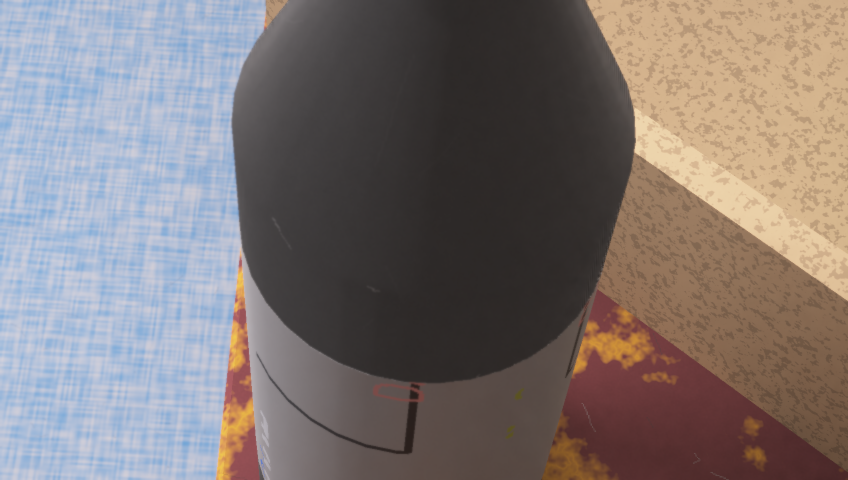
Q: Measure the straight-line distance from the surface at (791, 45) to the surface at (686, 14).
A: ~3.6 centimetres.
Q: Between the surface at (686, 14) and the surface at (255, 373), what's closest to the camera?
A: The surface at (255, 373).
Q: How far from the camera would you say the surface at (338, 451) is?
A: ~37.5 centimetres.
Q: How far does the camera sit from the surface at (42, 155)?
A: ~150.7 centimetres.
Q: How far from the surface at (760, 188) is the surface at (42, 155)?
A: ~106.4 centimetres.
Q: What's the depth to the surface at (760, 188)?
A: ~53.9 centimetres.
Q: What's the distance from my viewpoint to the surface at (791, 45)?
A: ~56.7 centimetres.
